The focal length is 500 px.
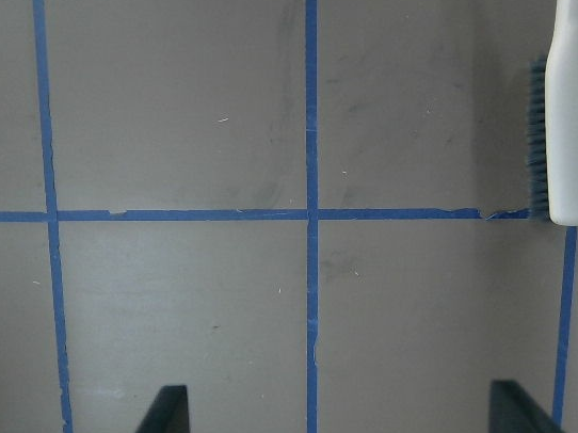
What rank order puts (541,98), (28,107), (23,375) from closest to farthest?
(541,98) → (28,107) → (23,375)

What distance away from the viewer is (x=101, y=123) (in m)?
0.458

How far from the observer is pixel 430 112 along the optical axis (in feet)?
1.449

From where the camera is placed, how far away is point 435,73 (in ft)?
1.431

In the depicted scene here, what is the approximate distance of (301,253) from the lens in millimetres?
467

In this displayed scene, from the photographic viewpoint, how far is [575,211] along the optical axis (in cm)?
39.1

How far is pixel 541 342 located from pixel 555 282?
61 millimetres

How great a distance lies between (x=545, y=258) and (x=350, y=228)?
18.4 cm

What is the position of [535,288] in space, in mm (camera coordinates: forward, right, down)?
(461, 232, 68)

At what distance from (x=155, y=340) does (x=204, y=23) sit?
0.301 meters

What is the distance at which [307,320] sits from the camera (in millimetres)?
476

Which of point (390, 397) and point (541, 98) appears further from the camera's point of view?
point (390, 397)

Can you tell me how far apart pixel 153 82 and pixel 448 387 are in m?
0.402

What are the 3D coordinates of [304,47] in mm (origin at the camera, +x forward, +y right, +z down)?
(439, 14, -150)

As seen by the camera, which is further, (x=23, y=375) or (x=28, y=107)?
(x=23, y=375)

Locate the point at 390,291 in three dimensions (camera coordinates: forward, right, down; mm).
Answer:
(468, 97, 71)

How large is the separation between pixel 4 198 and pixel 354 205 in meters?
0.330

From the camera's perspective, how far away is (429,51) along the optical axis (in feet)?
1.423

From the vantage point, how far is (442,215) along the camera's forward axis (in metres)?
0.455

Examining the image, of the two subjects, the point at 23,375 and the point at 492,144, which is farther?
the point at 23,375

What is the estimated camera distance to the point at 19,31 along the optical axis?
0.449 meters

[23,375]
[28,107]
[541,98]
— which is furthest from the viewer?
[23,375]

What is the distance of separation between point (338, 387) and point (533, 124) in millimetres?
306
